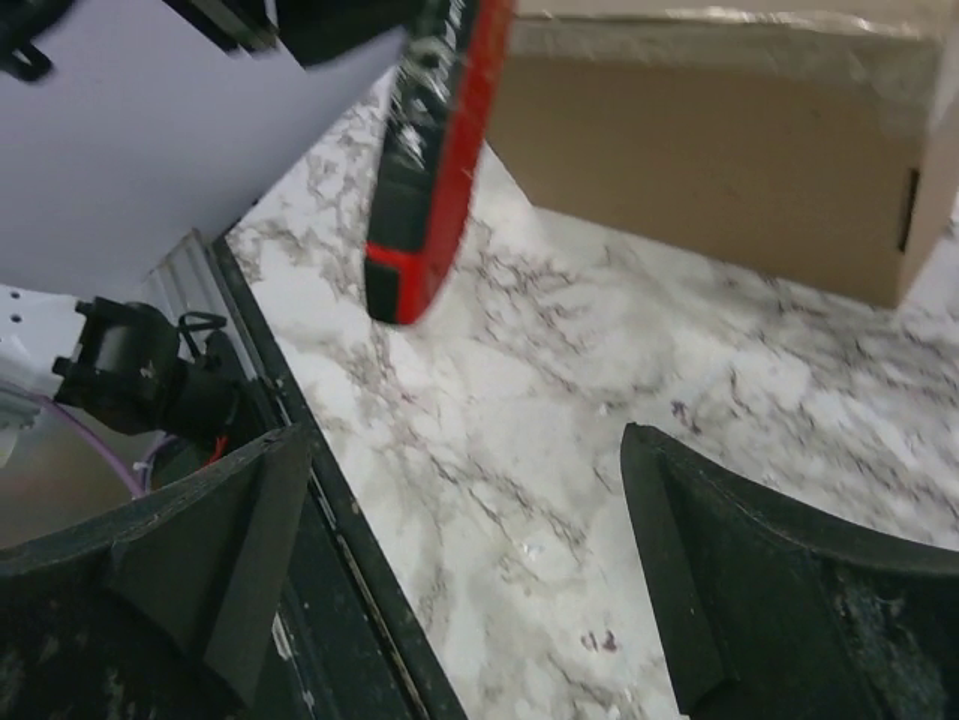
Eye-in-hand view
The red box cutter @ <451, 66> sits 89 millimetres from the gripper's fingertips.
